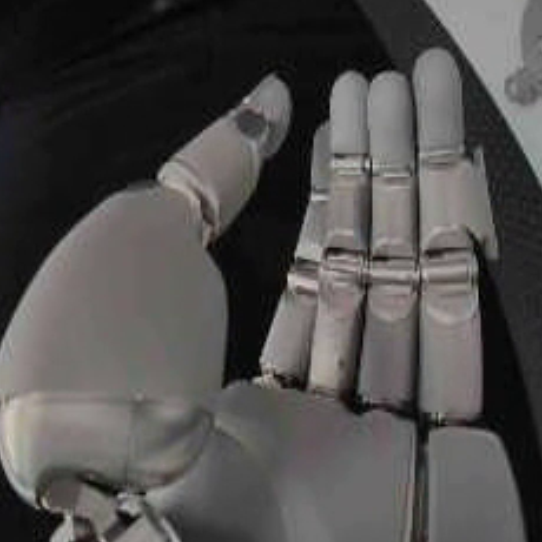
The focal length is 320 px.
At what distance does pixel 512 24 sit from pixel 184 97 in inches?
39.87

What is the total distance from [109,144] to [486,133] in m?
1.06

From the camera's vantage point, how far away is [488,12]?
18.8cm

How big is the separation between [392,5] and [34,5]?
1.44 metres

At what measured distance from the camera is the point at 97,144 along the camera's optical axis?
0.98m

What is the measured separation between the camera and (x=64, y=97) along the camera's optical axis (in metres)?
1.14

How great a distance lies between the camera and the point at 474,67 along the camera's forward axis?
23.2 cm

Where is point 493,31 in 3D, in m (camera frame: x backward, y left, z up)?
(-0.191, -0.179, 0.140)

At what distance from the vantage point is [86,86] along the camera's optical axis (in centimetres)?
113.9

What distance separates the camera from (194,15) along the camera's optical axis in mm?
1200

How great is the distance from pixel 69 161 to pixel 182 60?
525mm

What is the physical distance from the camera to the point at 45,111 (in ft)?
3.69

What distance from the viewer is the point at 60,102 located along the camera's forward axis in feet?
3.71

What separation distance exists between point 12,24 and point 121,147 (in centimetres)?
83.1

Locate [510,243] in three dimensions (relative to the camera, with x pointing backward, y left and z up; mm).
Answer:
(-249, -215, 11)

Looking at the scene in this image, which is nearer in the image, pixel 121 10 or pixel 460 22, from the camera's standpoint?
pixel 460 22

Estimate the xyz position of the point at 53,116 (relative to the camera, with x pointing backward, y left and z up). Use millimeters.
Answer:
(-1098, 916, 491)

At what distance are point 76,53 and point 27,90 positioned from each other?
35.0 centimetres

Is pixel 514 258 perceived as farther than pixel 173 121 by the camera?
No

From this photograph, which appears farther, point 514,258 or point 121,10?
point 121,10

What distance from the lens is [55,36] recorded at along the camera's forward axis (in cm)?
108.1
